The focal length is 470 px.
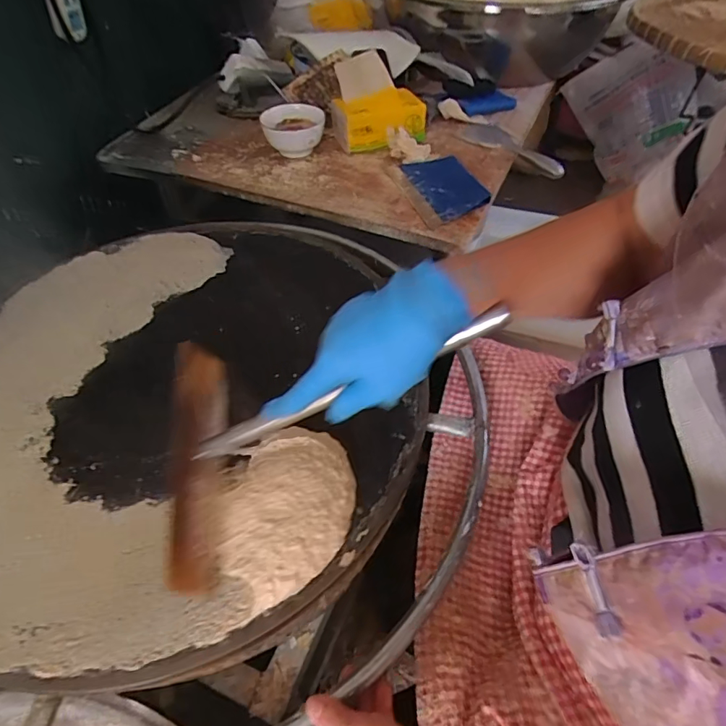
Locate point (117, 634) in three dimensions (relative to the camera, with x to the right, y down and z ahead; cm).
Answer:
(-19.4, 21.5, 37.5)

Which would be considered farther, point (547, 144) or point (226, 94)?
point (547, 144)

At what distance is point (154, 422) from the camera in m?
0.50

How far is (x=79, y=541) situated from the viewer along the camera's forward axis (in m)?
0.42

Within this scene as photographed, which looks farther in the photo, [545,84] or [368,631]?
[545,84]

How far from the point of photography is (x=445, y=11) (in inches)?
36.46

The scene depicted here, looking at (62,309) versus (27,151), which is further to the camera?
(27,151)

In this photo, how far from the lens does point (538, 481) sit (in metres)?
0.51

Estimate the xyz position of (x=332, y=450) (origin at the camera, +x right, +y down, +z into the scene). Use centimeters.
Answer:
(-2.9, 8.3, 45.2)

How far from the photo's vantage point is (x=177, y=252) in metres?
0.69

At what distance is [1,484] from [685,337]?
57.9 cm

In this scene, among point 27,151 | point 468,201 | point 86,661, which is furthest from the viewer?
point 27,151

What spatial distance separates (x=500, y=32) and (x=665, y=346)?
3.179 ft

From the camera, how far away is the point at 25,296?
61.9 cm

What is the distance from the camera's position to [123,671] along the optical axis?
0.36 metres

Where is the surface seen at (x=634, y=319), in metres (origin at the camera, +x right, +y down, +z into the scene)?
(0.150, -0.024, 0.261)

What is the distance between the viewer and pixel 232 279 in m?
0.66

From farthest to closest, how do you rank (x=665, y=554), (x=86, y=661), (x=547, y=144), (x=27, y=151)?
(x=547, y=144) → (x=27, y=151) → (x=86, y=661) → (x=665, y=554)

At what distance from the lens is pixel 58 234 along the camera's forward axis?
1.06m

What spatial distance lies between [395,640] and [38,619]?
293 mm

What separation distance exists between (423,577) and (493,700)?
0.12 metres

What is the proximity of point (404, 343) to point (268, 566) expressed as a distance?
0.22 meters

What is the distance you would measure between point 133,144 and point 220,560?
97.5 centimetres
